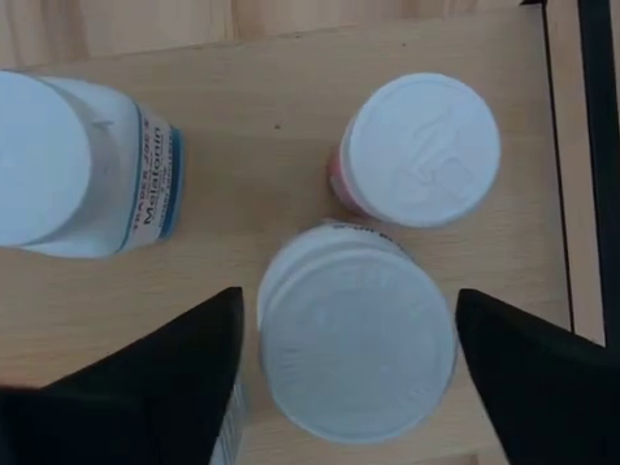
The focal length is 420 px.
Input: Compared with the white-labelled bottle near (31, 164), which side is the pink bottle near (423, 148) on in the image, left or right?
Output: Right
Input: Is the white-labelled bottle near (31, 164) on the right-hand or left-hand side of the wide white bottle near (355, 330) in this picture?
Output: Left
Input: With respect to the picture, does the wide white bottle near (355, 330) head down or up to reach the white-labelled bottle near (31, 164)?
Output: Up
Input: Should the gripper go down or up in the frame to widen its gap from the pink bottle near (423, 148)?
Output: Down
